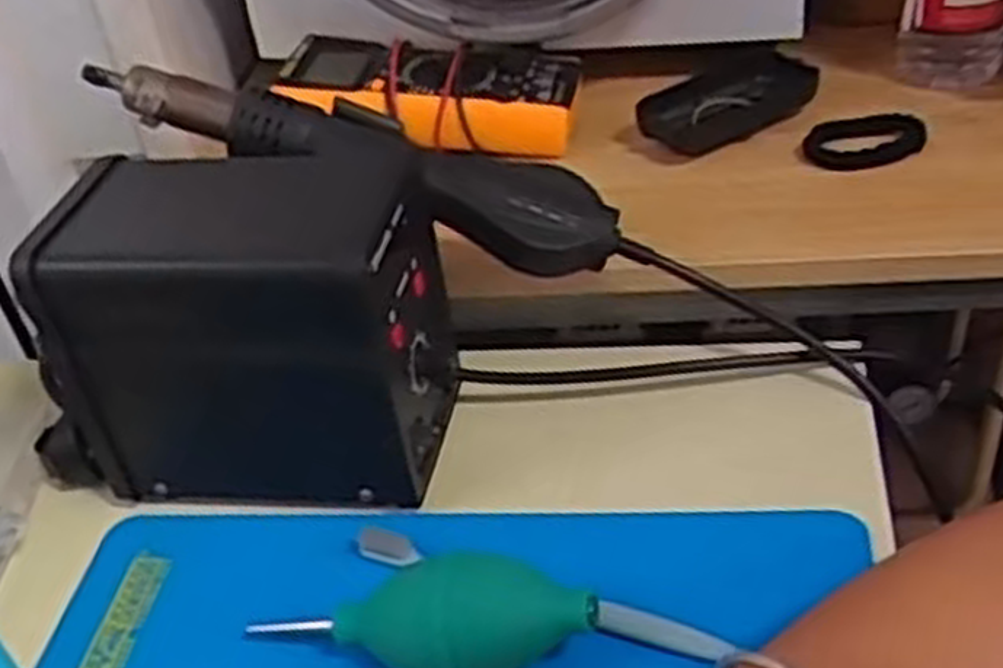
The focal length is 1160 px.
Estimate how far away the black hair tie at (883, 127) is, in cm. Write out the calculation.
Opposite edges: (801, 151), (927, 134)
Actual size: about 7.4 cm
Size in the image = sqrt((927 - 801)^2 + (151 - 134)^2) = 127 px
Depth = focal length * actual size / size in the image = 1160 * 7.4 / 127 = 67.6 cm
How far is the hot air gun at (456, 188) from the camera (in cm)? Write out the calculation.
Opposite edges: (84, 80), (619, 219)
Actual size: about 26.2 cm
Size in the image = sqrt((619 - 84)^2 + (219 - 80)^2) = 553 px
Depth = focal length * actual size / size in the image = 1160 * 26.2 / 553 = 55.0 cm
